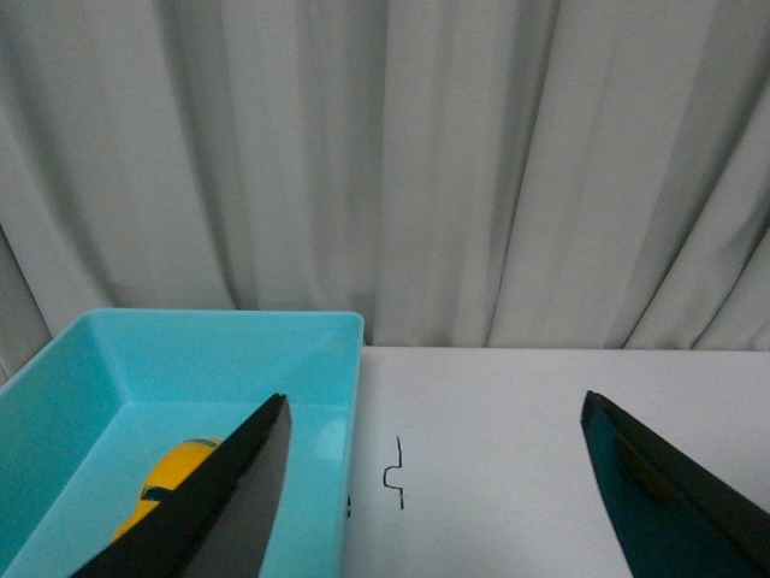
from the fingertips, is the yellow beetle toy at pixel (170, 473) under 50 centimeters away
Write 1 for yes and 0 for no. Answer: 1
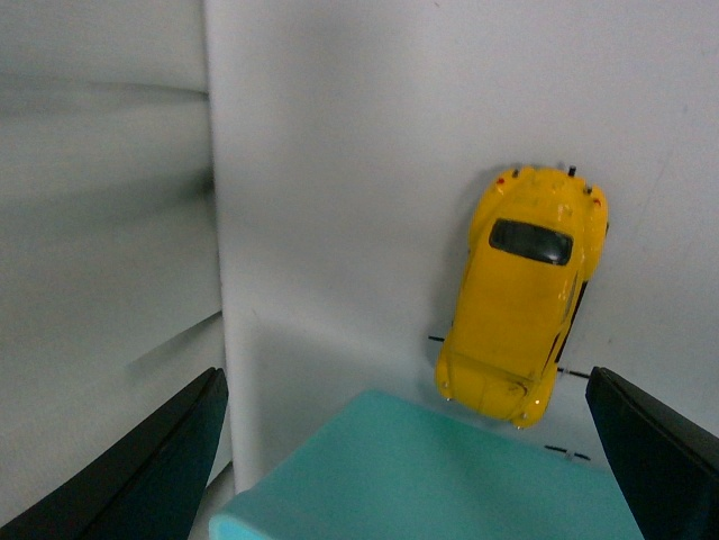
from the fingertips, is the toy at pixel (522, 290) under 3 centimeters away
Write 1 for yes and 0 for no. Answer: 0
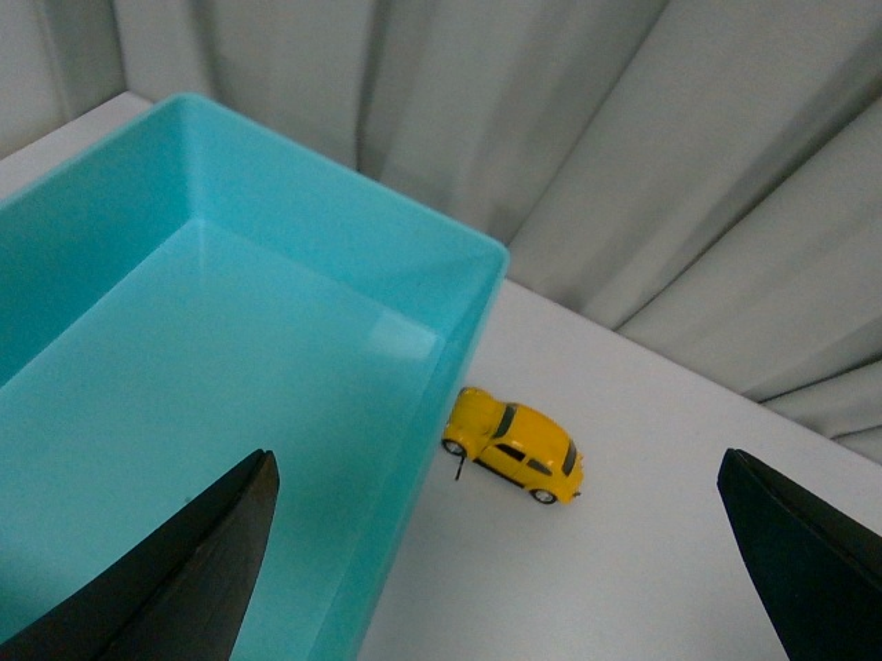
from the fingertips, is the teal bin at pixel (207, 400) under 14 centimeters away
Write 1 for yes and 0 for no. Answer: 0
